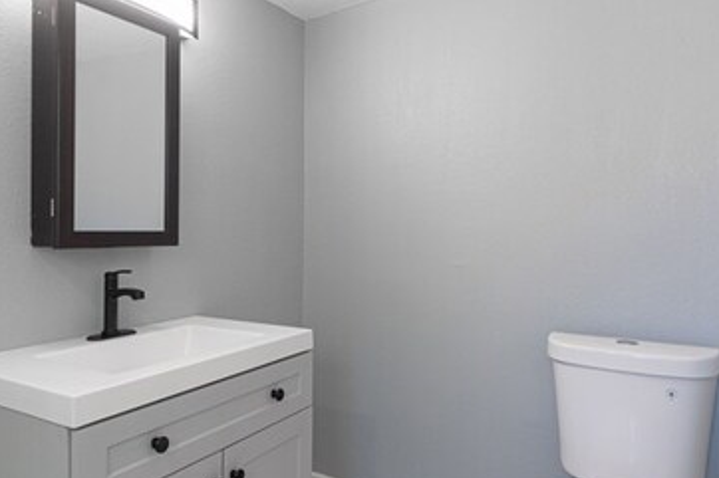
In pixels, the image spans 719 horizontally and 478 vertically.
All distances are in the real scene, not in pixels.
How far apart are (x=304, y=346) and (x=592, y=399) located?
2.86 feet

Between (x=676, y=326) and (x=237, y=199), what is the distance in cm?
158

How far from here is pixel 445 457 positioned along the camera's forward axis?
6.96 ft

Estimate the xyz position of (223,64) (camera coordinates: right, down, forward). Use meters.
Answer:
(-0.52, -0.67, 2.03)

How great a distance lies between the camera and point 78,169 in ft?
4.79

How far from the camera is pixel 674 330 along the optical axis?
1.71 meters

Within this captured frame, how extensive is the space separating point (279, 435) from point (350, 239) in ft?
3.25

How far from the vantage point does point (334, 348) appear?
2377 millimetres

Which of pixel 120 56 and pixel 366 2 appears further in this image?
pixel 366 2

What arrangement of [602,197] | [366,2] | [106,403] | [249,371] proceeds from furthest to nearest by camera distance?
1. [366,2]
2. [602,197]
3. [249,371]
4. [106,403]

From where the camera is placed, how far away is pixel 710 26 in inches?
65.1

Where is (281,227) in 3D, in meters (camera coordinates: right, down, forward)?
(-0.35, -0.05, 2.34)

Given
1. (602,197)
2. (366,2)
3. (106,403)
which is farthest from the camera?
(366,2)

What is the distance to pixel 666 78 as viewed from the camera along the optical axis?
1712 mm

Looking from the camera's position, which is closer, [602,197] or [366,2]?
[602,197]

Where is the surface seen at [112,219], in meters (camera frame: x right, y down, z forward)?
(-0.73, -0.06, 1.57)

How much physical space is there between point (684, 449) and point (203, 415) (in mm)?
1305

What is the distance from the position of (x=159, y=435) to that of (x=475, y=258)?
4.20 ft

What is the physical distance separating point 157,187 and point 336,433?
4.38ft

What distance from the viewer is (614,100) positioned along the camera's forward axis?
1.79m

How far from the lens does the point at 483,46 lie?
6.62 feet

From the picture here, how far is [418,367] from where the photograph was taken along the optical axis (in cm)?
217
